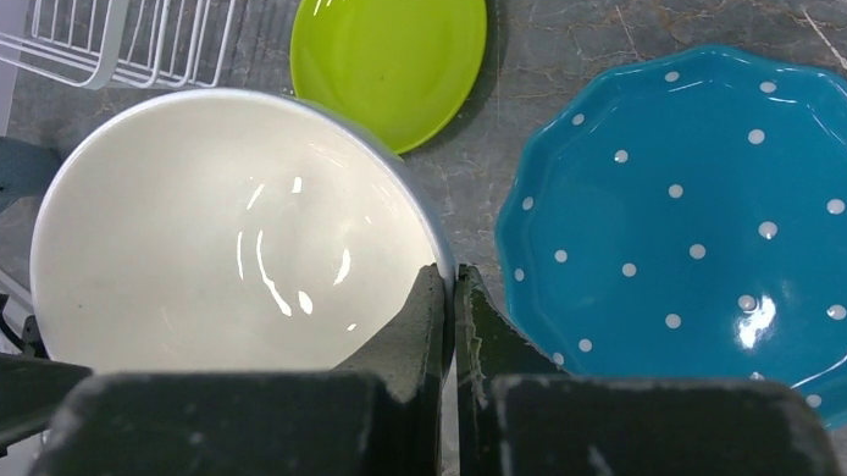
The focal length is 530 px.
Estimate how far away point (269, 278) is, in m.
0.18
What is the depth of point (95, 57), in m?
0.51
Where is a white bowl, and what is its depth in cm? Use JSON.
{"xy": [234, 234], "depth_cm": 17.8}
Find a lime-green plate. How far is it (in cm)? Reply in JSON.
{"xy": [389, 21], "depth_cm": 35.1}
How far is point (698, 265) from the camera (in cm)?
26.6
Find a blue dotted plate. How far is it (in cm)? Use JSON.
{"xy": [720, 241], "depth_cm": 26.1}
